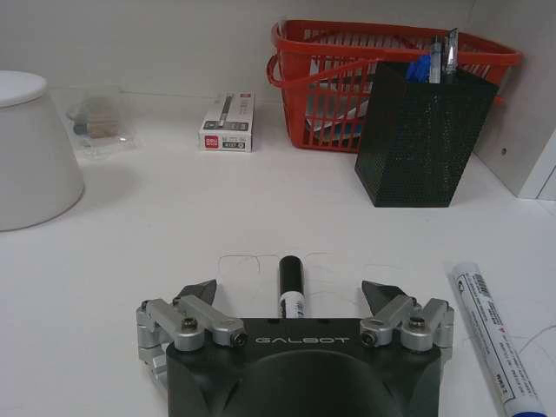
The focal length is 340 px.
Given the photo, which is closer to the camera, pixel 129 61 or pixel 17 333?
pixel 17 333

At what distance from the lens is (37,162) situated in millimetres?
249

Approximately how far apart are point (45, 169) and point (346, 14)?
0.410 metres

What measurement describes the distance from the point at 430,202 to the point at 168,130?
0.310 m

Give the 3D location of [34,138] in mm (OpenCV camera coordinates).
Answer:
(-171, -52, 242)

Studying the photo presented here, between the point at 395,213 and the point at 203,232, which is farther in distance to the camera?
the point at 395,213

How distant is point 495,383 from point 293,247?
145 millimetres

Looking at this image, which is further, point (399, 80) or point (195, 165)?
point (195, 165)

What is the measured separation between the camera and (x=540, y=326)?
207 mm

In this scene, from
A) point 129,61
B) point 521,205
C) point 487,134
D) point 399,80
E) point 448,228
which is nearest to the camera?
point 399,80

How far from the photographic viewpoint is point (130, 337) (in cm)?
19.4

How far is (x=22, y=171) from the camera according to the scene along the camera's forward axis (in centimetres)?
24.2

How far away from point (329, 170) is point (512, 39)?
240mm

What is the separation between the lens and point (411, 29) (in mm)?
450

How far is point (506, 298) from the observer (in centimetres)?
22.4

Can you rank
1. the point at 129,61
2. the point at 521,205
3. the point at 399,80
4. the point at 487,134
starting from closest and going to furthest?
1. the point at 399,80
2. the point at 521,205
3. the point at 487,134
4. the point at 129,61

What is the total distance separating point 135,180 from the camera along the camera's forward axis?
32.7 cm

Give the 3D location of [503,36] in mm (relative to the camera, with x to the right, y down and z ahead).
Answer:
(254, -193, 373)

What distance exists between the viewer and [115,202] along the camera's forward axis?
297 millimetres

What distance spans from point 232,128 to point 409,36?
28.0 cm

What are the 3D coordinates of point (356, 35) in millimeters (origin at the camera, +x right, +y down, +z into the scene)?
(112, -238, 457)

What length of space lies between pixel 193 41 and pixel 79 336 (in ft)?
1.409

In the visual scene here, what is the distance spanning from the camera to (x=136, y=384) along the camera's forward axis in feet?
0.566
